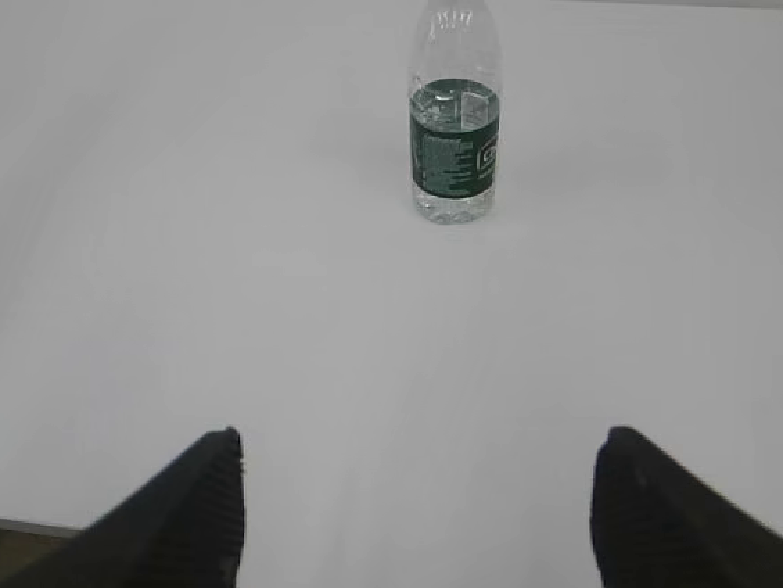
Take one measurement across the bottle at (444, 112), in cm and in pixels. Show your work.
Actual size ≈ 5.5 cm
Edges: (410, 112), (499, 112)
Size in the image = 499 - 410 = 89 px
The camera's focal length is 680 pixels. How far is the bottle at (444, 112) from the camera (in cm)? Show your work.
Distance = focal length · actual size / size in the image = 680 · 5.5 / 89 = 42.0 cm
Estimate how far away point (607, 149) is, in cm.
52.4
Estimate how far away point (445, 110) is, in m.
0.413
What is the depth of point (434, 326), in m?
0.422
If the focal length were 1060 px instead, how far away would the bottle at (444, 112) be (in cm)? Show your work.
Distance = focal length · actual size / size in the image = 1060 · 5.5 / 89 = 65.5 cm
